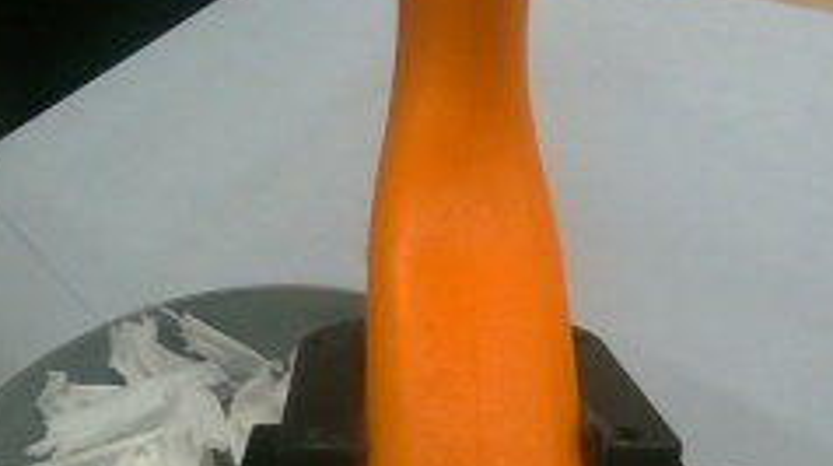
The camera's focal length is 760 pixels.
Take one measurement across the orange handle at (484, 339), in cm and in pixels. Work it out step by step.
Actual size ~ 2.2 cm
Edges: (369, 339), (568, 339)
Size in the image = 568 - 369 = 199 px
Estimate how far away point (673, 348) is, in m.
0.232
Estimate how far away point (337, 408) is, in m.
0.085
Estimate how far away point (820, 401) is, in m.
0.210
